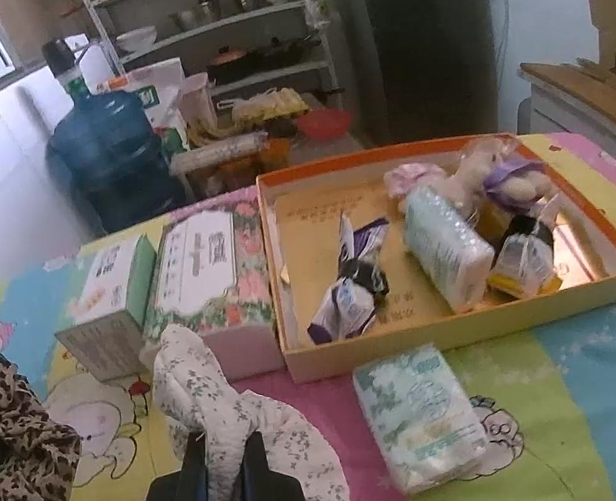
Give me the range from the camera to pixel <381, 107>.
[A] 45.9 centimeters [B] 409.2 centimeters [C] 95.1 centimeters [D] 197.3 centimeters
D
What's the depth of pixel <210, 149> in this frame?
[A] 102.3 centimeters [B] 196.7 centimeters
A
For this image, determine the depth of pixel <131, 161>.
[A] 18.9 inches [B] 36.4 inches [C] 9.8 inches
B
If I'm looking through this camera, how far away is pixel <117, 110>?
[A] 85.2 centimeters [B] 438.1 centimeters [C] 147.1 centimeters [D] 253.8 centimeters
A
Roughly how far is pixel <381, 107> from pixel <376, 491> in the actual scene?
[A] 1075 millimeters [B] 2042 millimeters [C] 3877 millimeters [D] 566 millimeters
B
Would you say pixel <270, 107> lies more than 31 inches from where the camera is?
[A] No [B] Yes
B
